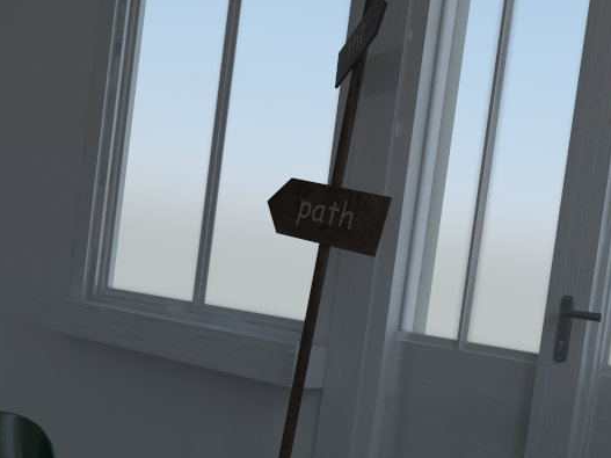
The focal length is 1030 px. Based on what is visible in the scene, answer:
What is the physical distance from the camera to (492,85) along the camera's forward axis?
3.06 m

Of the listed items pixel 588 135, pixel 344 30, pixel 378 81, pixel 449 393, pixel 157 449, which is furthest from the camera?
pixel 157 449

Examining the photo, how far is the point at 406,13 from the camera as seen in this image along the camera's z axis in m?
3.21

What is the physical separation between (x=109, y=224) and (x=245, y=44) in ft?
3.19

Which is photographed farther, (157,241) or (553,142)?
(157,241)

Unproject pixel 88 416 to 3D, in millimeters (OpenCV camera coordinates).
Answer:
(-885, 765, 4114)

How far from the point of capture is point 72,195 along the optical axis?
4.36 metres

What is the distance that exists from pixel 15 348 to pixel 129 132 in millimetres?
1137

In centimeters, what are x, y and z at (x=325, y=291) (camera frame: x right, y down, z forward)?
(6, 20, 330)

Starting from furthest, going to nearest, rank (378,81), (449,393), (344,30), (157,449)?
1. (157,449)
2. (344,30)
3. (378,81)
4. (449,393)

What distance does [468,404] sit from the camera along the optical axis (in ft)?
9.67

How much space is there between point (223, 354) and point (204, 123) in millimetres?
982

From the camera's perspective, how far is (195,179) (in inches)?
154

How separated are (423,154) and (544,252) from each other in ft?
1.73

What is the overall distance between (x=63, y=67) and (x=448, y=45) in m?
1.99

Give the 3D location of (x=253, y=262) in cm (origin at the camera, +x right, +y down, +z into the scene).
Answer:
(-19, 12, 365)

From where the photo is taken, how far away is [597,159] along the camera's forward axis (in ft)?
8.89

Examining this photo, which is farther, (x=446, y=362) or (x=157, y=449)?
(x=157, y=449)

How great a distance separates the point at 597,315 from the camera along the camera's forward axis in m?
2.60

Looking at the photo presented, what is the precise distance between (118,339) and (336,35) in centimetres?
134

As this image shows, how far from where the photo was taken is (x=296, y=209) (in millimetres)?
3144

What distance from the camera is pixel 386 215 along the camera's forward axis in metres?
2.96

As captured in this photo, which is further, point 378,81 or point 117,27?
point 117,27
